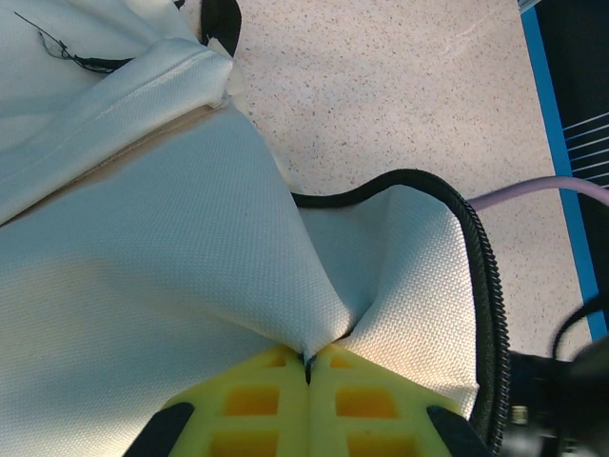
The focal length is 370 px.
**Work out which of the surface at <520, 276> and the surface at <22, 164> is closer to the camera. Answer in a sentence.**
The surface at <22, 164> is nearer the lens.

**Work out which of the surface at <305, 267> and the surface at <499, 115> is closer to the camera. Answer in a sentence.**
The surface at <305, 267> is nearer the lens.

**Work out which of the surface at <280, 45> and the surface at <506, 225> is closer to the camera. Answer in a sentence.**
The surface at <280, 45> is nearer the lens.

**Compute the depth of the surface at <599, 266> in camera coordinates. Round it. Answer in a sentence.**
It's roughly 60 centimeters from the lens.

